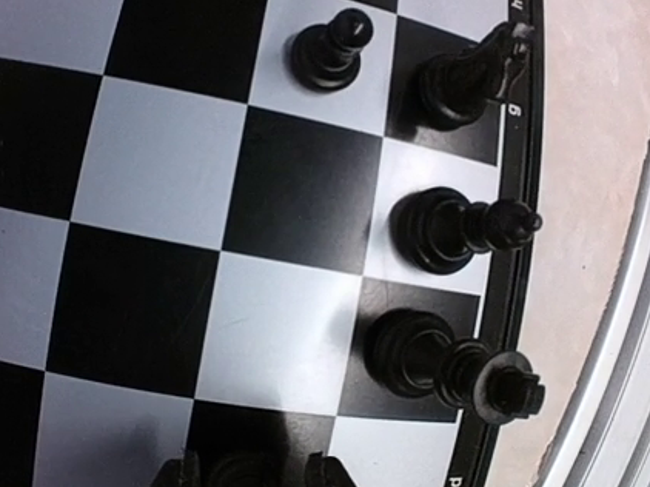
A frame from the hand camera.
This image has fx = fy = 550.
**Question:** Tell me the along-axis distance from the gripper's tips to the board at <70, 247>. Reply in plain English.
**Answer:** The approach depth from the fingertips to the board at <70, 247> is about 3.0 cm.

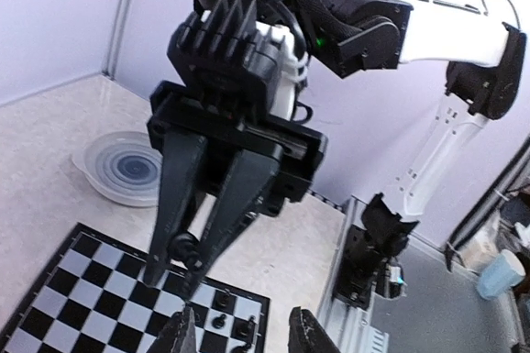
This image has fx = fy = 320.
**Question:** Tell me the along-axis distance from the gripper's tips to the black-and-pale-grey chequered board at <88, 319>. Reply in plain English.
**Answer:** The approach depth from the fingertips to the black-and-pale-grey chequered board at <88, 319> is about 13.4 cm.

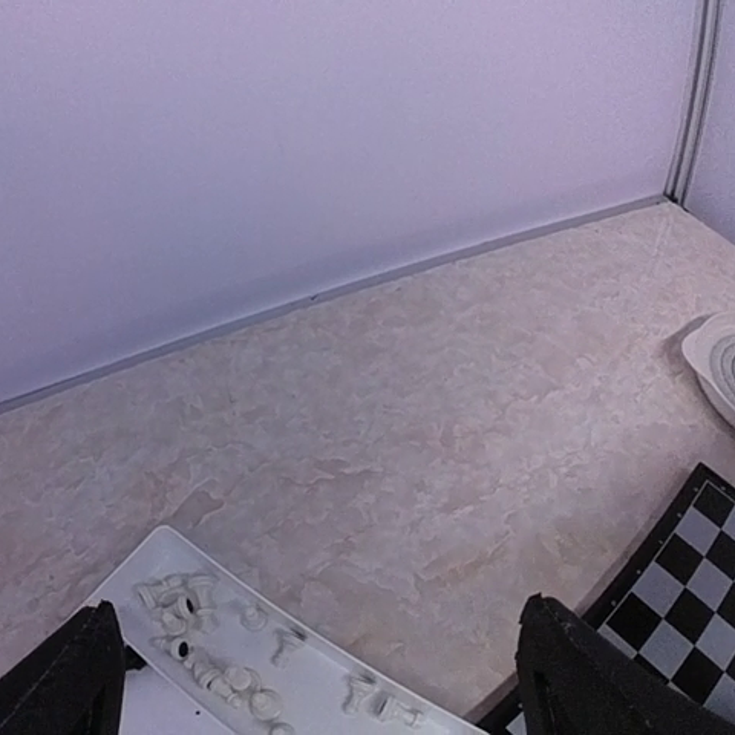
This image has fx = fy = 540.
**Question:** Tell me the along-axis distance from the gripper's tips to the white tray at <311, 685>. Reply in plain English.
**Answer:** The approach depth from the fingertips to the white tray at <311, 685> is about 12.4 cm.

